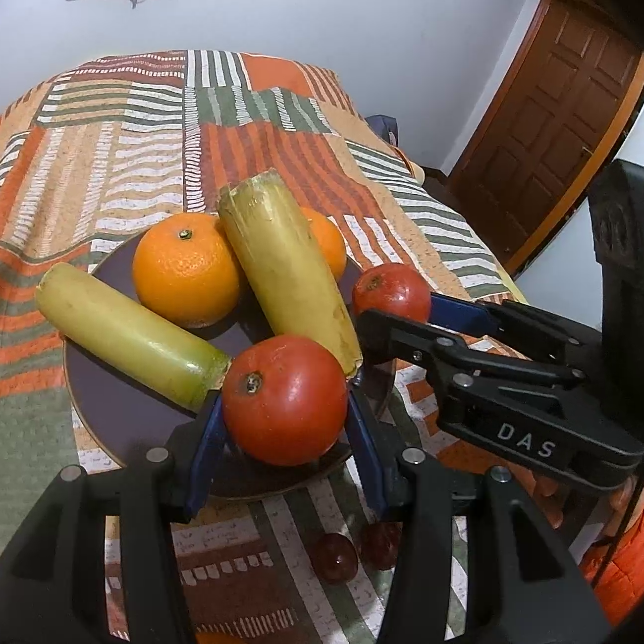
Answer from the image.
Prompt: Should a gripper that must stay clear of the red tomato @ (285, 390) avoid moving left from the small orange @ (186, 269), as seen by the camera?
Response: No.

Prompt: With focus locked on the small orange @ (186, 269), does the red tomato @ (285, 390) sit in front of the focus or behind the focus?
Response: In front of the focus.

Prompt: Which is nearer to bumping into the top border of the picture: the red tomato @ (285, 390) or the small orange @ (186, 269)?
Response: The small orange.

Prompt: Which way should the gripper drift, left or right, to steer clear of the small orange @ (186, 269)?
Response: Right.

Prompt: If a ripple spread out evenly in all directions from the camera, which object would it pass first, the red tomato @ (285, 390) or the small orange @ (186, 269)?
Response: The red tomato.

